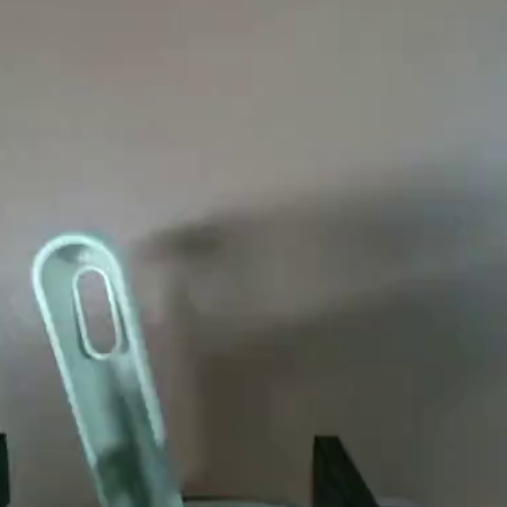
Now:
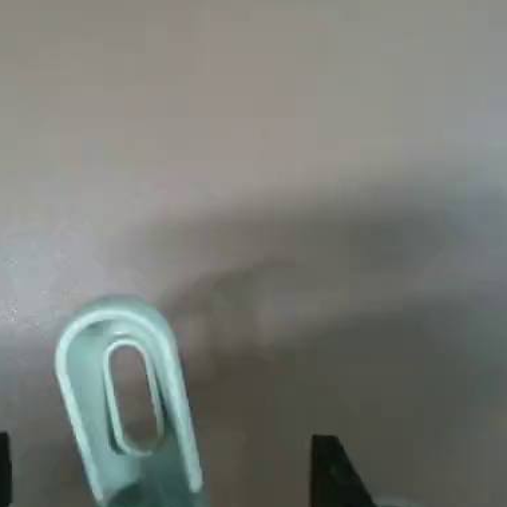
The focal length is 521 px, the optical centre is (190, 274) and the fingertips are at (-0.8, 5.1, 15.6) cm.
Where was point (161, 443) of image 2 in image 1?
[119, 350]
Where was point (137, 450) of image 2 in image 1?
[101, 354]
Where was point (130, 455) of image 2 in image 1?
[96, 359]
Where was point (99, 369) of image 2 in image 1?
[69, 288]
